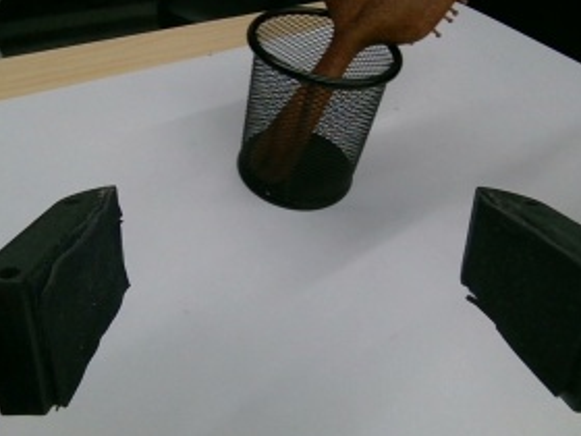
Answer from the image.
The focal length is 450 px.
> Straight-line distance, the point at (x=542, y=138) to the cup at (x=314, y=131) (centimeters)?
26.7
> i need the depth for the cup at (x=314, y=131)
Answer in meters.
0.257
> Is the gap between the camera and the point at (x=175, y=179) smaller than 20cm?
no
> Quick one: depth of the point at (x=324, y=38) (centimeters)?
29.4
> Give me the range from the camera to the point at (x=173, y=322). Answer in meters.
0.231
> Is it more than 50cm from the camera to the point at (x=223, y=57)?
no
